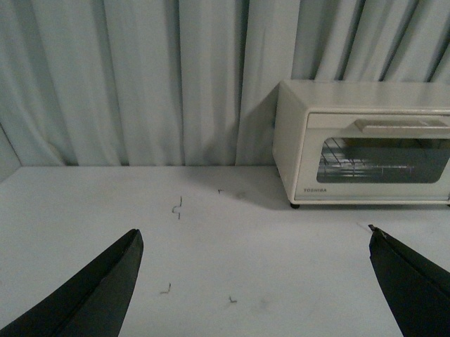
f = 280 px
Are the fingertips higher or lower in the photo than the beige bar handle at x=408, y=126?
lower
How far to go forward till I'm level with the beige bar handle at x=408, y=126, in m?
0.313 metres
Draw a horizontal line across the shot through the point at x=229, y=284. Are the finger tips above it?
yes
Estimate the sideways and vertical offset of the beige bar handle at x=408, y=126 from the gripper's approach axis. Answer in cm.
right by 26.4 centimetres, down by 7.8 centimetres
